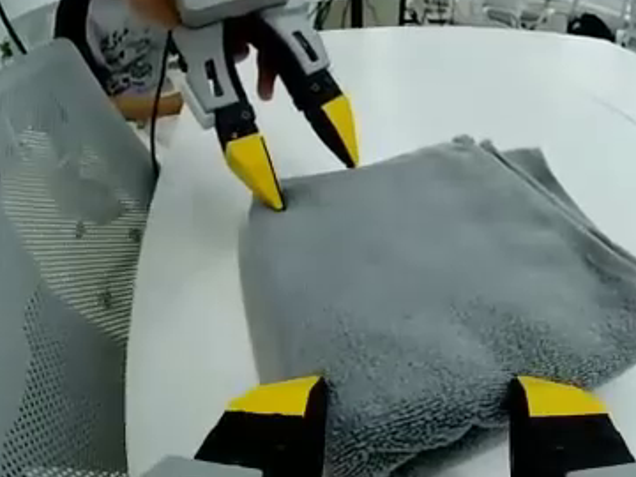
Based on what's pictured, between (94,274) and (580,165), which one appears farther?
(580,165)

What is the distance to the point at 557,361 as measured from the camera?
0.109 metres

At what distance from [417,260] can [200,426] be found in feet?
0.434

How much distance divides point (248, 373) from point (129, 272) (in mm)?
128

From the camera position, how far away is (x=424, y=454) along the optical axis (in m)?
0.136

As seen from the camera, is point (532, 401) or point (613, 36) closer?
point (532, 401)

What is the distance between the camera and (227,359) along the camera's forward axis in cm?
18.6

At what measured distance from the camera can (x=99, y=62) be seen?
778mm

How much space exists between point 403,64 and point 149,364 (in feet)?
1.751

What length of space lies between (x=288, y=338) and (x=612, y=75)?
77.9cm

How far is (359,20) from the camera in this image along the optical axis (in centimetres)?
94.4

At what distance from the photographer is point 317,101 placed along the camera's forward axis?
23.2 cm

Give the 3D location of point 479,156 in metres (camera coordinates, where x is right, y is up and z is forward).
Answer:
(0.098, 0.051, 0.210)

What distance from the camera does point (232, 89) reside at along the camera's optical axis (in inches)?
8.22

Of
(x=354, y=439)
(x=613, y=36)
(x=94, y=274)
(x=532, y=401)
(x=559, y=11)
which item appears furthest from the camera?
(x=559, y=11)

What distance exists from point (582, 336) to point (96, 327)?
0.251 m

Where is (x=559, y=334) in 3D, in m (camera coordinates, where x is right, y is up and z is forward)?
(0.088, -0.038, 0.116)

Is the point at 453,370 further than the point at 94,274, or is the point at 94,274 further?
the point at 94,274

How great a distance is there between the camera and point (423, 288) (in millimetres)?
151

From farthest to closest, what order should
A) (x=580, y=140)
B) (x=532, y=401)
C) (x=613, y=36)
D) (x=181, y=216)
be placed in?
(x=613, y=36)
(x=580, y=140)
(x=181, y=216)
(x=532, y=401)

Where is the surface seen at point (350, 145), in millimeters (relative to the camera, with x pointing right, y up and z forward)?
(20, 60, 239)

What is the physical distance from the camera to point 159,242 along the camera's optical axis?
0.260 metres

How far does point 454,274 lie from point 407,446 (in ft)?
0.253
